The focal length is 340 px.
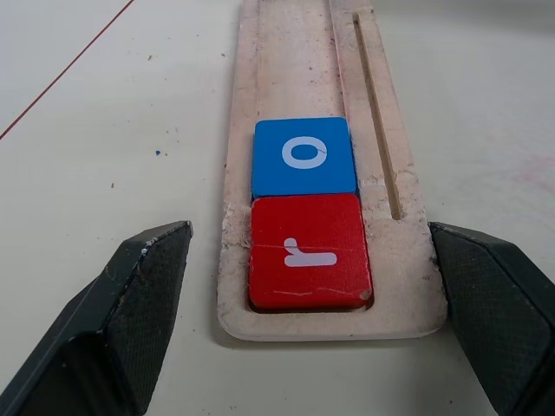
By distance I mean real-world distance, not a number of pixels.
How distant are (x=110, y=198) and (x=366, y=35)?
0.393 ft

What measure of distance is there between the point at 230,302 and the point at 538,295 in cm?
6.6

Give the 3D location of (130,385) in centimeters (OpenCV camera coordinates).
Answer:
(-2.8, 3.3, 6.4)

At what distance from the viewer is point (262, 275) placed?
0.087m

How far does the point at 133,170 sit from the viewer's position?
0.122 metres

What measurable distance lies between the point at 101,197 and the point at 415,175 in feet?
0.339

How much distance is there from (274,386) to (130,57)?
0.152 m

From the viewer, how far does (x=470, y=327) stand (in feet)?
0.250

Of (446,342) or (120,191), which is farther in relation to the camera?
(120,191)

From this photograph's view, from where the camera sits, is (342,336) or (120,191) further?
(120,191)

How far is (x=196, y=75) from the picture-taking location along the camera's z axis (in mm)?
149

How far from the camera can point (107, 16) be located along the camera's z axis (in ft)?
0.576

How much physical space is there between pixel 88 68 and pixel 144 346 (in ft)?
0.455

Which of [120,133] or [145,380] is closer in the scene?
[145,380]

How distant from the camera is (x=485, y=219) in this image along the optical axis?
10.0cm

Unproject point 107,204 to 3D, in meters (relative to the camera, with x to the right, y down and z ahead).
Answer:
(-0.057, -0.002, 0.115)

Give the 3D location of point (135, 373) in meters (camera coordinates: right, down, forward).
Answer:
(-0.028, 0.032, 0.066)

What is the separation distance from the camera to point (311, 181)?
0.101m

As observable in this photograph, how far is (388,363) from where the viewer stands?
84mm

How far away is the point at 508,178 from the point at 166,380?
116 millimetres

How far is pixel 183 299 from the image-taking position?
96 mm

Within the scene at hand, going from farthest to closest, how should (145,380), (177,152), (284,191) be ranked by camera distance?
(177,152)
(284,191)
(145,380)

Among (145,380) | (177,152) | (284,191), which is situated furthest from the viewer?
(177,152)
